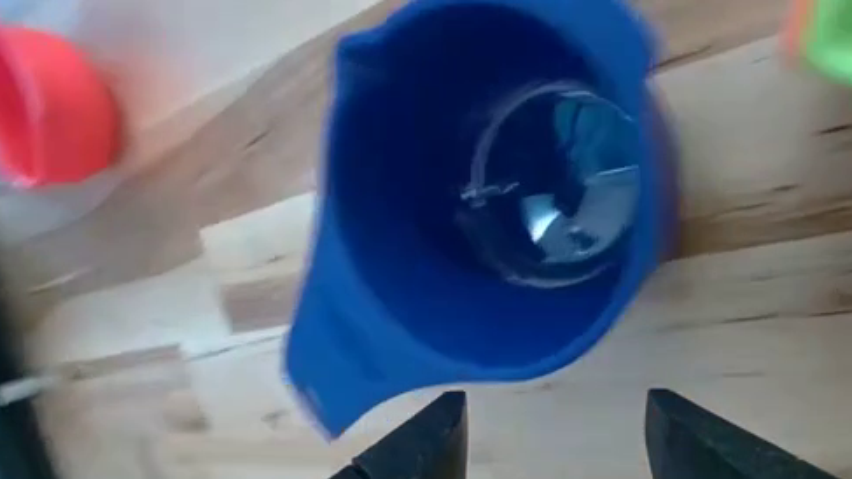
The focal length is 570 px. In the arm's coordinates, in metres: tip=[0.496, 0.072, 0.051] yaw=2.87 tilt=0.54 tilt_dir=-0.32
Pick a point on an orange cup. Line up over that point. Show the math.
Orange cup: at (46, 105)
Where the gripper would land: (652, 333)
Offset right in the image ≈ -0.219 m
Offset up in the image ≈ 0.058 m
Image right, in the arm's axes = (cos(yaw), sin(yaw)) = (cos(2.87), sin(2.87)) = (-0.963, 0.268)
Image up, in the arm's axes = (-sin(yaw), cos(yaw)) = (-0.268, -0.963)
Move = offset right × image right + offset up × image up = -0.219 × (-0.963, 0.268) + 0.058 × (-0.268, -0.963) = (0.195, -0.115) m
New position = tip + move = (0.496, 0.072) + (0.195, -0.115) = (0.691, -0.043) m
Distance to move = √(0.195² + (-0.115)²) = 0.226 m
Already lined up (within 0.02 m)? 0.226 ≥ 0.02, so no
